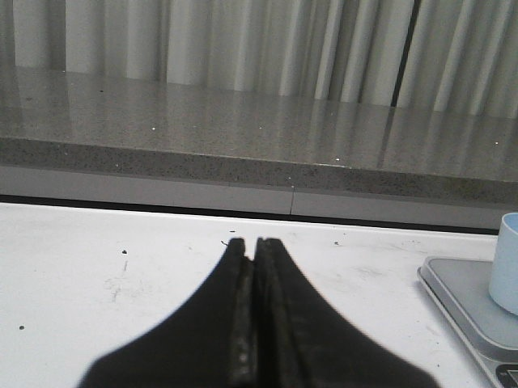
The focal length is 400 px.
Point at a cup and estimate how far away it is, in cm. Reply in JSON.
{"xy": [504, 270], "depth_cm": 38.4}
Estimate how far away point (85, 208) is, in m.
0.580
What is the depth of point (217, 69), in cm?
119.4
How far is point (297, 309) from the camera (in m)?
0.079
